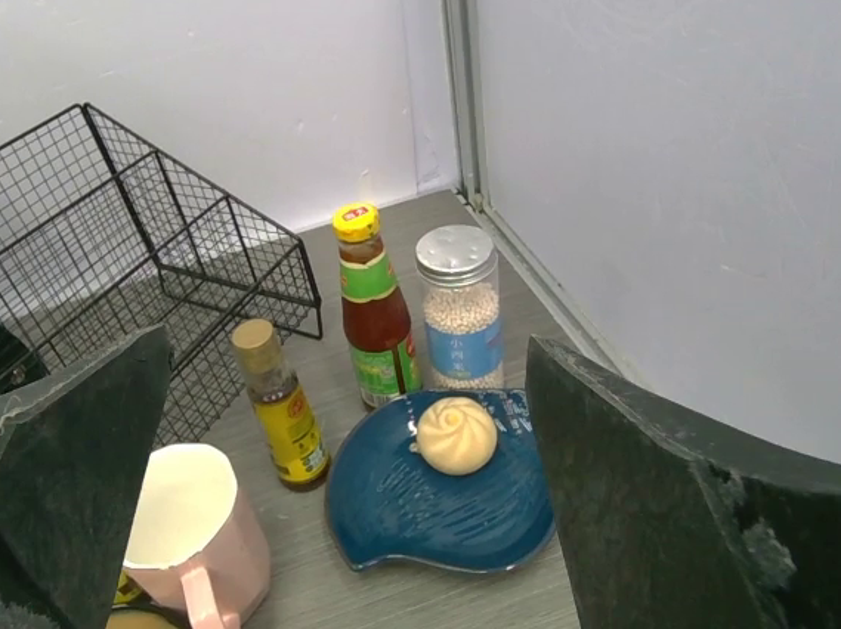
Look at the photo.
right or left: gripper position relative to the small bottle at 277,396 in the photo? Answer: right
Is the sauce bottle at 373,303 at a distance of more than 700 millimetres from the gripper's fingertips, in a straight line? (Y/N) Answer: N
